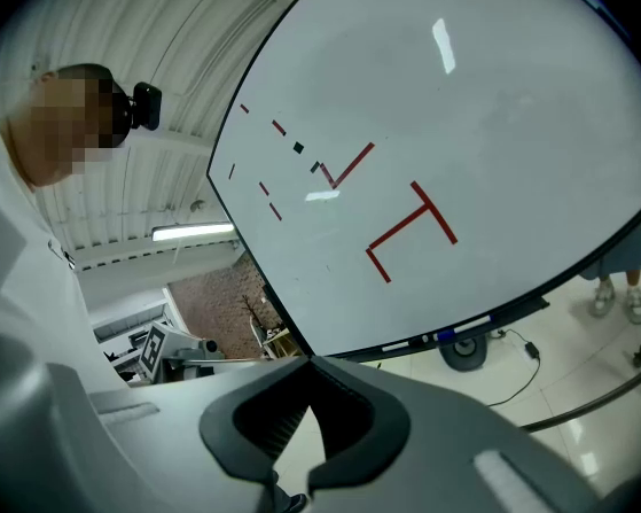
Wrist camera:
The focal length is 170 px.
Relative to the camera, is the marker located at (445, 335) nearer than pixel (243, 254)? yes
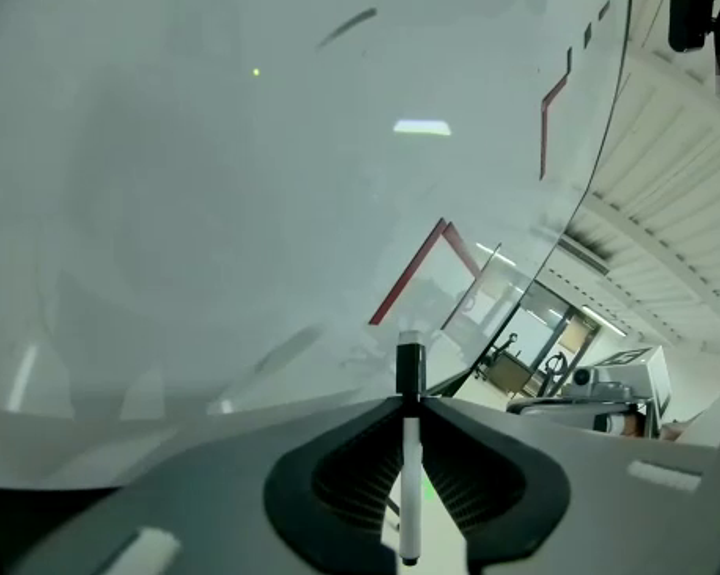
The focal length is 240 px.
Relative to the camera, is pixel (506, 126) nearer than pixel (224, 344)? no
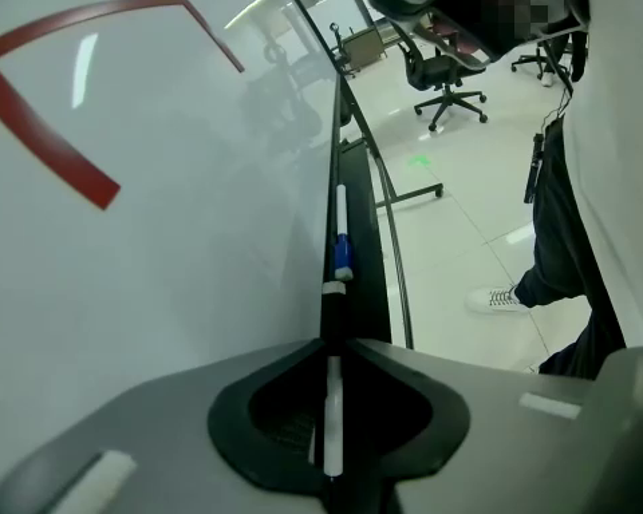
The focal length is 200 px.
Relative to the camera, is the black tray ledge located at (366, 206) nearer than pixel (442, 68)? yes
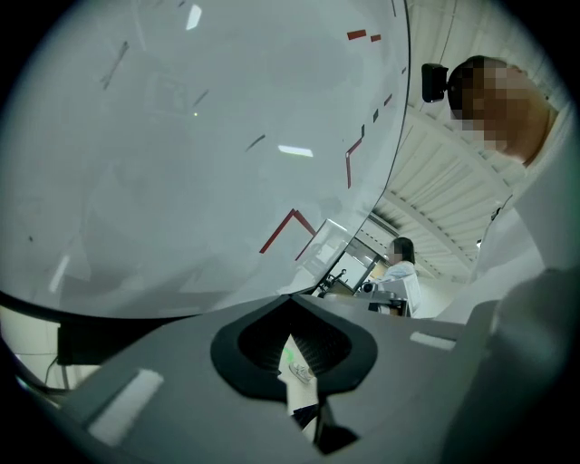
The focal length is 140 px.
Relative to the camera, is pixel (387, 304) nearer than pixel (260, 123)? no
